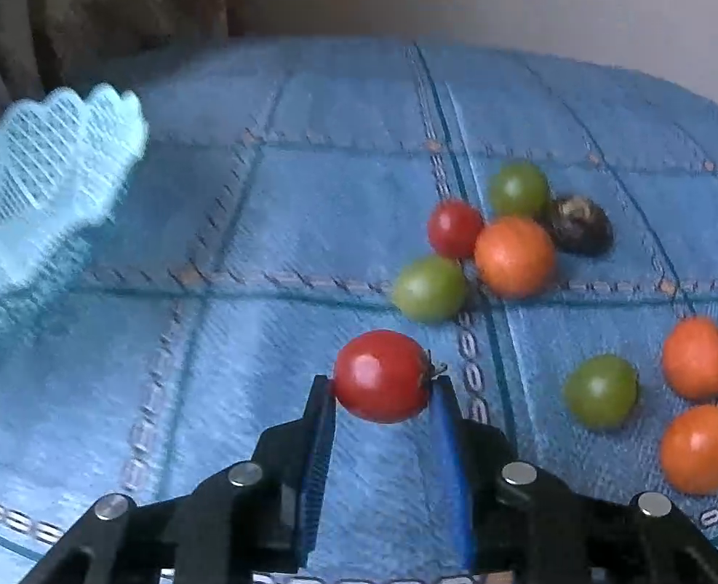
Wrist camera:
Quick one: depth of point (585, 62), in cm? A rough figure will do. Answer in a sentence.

Relative to the camera, point (585, 62) sits at a depth of 47 centimeters.

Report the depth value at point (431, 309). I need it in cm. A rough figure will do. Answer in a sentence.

Along the camera's viewing axis, point (431, 309) is 18 centimeters out.

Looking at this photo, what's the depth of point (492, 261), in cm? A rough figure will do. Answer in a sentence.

Point (492, 261) has a depth from the camera of 19 centimeters.

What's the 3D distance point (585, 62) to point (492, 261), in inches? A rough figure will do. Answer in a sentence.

A string stretched from point (585, 62) to point (492, 261) would measure 18 inches.

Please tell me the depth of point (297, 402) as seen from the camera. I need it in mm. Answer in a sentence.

Along the camera's viewing axis, point (297, 402) is 164 millimeters out.

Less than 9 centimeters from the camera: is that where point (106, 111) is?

No

